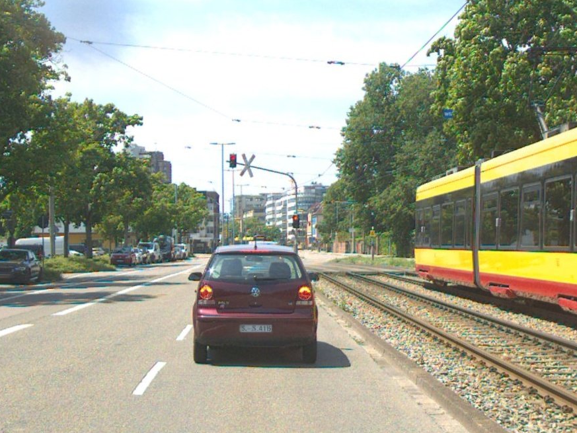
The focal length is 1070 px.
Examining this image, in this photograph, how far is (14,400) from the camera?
407 inches

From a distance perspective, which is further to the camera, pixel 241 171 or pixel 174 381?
pixel 241 171

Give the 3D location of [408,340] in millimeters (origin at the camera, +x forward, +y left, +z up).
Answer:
(16876, -1908, -1867)

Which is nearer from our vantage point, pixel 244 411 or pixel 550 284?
pixel 244 411

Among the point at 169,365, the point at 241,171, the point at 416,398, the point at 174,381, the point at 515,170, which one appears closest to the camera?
the point at 416,398

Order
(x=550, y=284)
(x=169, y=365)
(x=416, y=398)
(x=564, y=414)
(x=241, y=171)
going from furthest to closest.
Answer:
(x=241, y=171), (x=550, y=284), (x=169, y=365), (x=416, y=398), (x=564, y=414)

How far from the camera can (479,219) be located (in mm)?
27055

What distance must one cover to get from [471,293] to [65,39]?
66.3ft

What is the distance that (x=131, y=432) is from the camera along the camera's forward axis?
8.58m

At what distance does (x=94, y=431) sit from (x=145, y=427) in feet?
1.38

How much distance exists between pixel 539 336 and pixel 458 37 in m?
38.0

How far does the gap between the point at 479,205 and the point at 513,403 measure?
17.1 metres

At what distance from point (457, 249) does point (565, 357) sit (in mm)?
15288

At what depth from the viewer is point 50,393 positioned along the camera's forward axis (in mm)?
10798

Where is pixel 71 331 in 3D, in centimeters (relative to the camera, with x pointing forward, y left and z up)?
(1830, 375, -189)

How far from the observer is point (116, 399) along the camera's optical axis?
10.5 metres

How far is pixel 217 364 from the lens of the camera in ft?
44.1

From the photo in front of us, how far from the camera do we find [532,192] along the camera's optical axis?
21666 mm

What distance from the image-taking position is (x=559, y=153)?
19805 mm

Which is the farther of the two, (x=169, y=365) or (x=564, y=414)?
(x=169, y=365)

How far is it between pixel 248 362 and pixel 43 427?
498 cm

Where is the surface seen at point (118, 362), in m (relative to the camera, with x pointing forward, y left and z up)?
(13.66, 2.19, -1.79)

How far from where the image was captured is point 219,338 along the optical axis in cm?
1301
